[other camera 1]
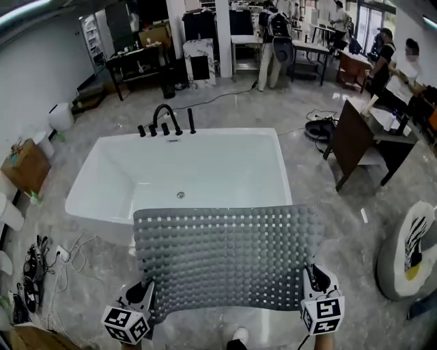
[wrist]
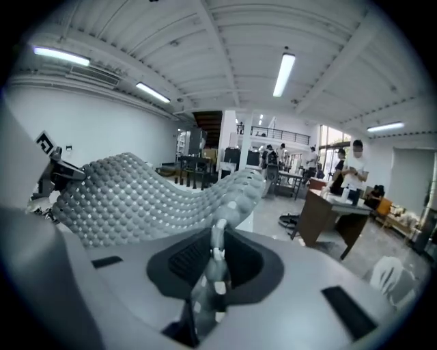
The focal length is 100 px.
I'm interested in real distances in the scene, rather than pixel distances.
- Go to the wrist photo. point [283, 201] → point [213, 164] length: 8.2 ft
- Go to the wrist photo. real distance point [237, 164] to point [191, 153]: 5.9 ft
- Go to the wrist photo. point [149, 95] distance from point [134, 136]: 4.6 ft
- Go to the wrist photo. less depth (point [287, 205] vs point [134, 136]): Point [287, 205]
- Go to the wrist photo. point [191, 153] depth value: 12.6 ft
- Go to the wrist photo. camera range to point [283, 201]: 8.1 ft
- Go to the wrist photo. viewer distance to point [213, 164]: 11.7 ft
